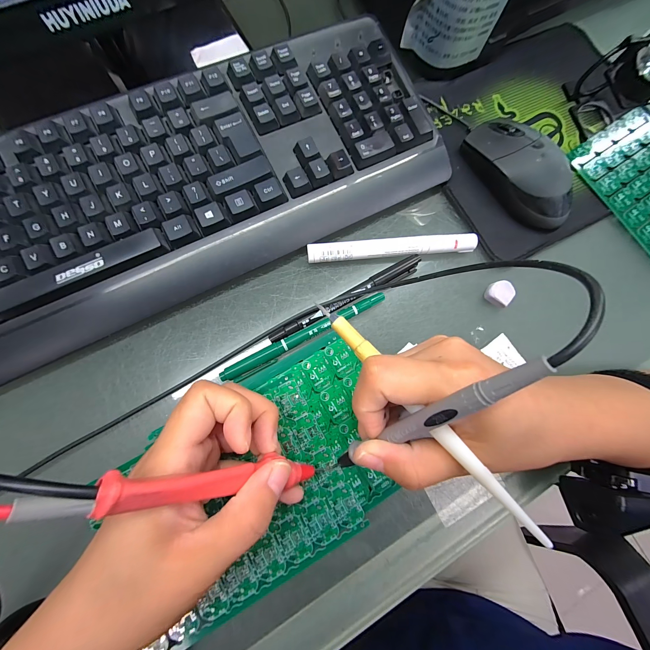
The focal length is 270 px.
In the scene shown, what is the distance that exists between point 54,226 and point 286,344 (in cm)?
17.9

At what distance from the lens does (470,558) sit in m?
0.38

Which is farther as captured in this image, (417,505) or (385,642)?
(385,642)

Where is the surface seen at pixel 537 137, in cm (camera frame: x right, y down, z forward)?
(17.6, -15.5, 22.6)

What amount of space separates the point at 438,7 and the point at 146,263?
0.32 metres

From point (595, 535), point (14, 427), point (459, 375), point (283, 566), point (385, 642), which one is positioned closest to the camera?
point (459, 375)

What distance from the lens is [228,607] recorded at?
0.17 m

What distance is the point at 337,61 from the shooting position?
0.740 feet

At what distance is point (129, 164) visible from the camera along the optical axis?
198 mm

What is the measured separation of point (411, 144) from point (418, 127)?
0.049 ft

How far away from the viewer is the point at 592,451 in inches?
5.51

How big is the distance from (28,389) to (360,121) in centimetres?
32.7

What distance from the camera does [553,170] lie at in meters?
0.23

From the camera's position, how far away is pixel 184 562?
0.371 feet

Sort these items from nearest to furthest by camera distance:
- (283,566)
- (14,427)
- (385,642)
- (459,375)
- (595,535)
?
(459,375) → (283,566) → (14,427) → (385,642) → (595,535)

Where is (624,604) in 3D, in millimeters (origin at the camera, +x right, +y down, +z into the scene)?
(366, 341, 333)

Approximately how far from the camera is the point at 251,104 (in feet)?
0.70

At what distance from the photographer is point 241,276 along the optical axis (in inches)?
8.65

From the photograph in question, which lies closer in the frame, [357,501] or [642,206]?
[357,501]

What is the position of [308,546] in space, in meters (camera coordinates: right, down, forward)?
(-0.011, 0.143, 0.176)

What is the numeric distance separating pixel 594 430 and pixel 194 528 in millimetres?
202

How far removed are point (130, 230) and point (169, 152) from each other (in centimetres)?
6.5
